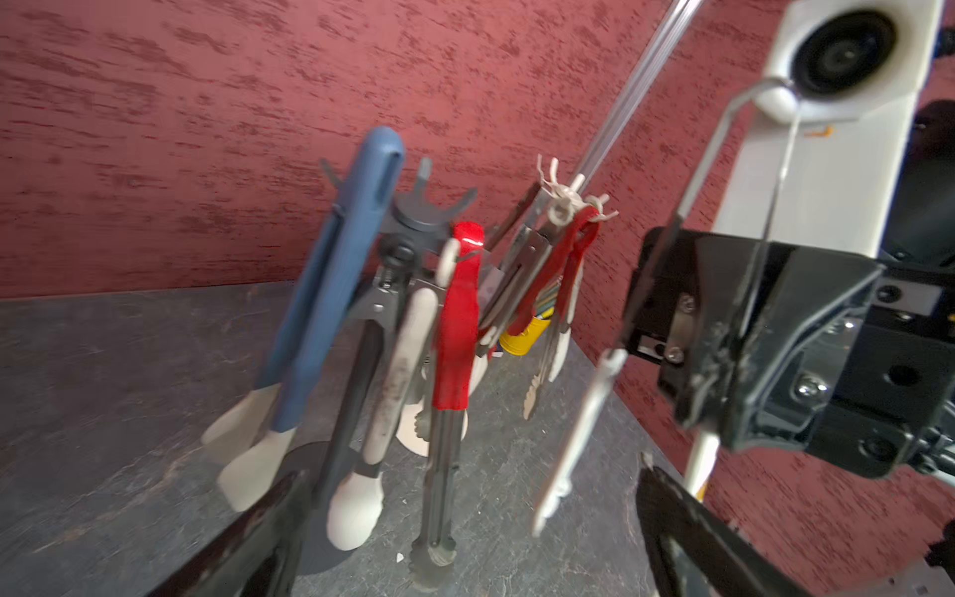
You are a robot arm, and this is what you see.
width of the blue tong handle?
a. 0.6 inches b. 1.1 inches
b

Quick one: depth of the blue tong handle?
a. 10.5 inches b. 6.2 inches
b

